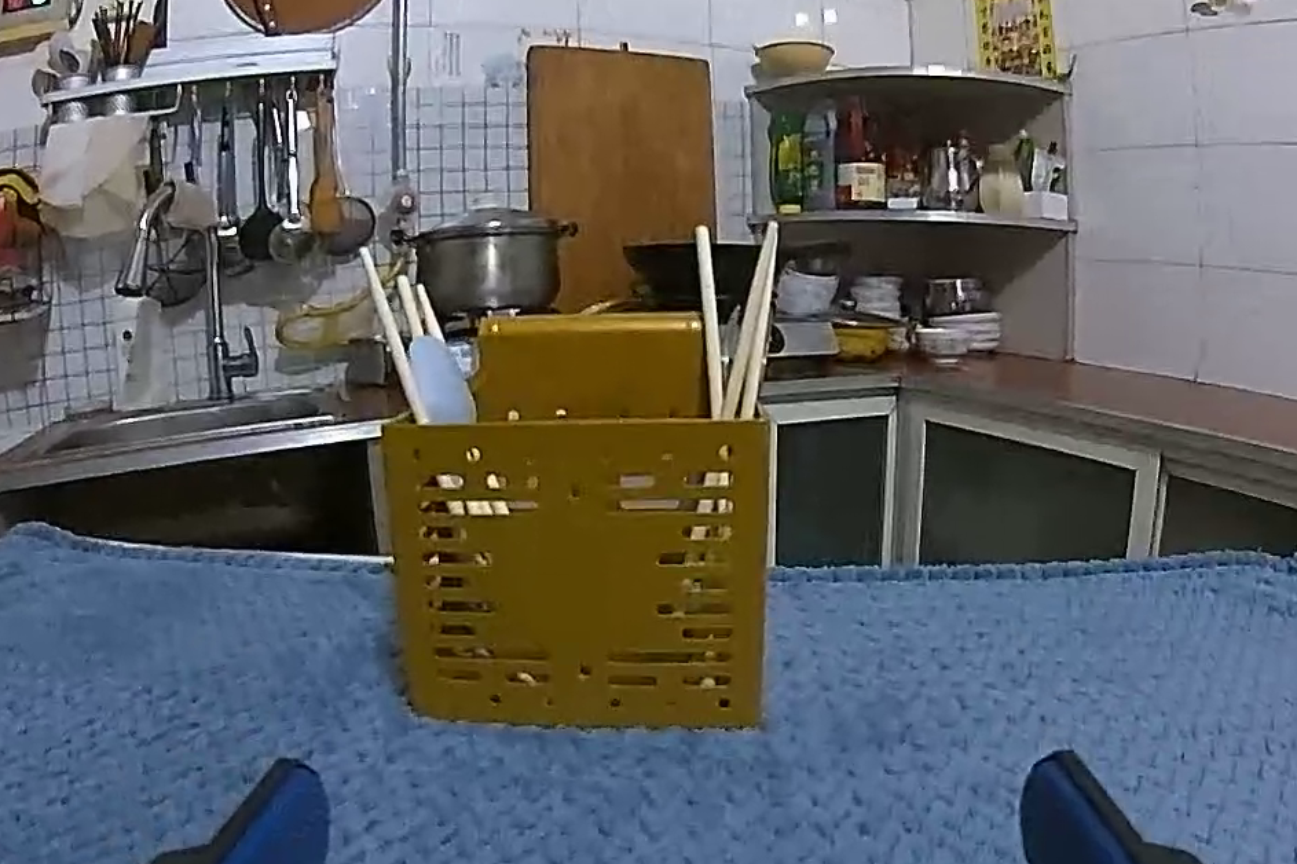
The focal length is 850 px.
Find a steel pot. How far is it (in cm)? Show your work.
Pixel: (487, 263)
Edge pixels: (419, 270), (557, 253)
Size in pixels = √((557 − 419)² + (270 − 253)²) = 139 px
Real size ≈ 22.7 cm
Distance from the camera = focal length × real size / size in pixels = 850 × 22.7 / 139 = 138.8 cm
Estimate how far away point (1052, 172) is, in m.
1.61
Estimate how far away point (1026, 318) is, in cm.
182.0
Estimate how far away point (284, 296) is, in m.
1.46
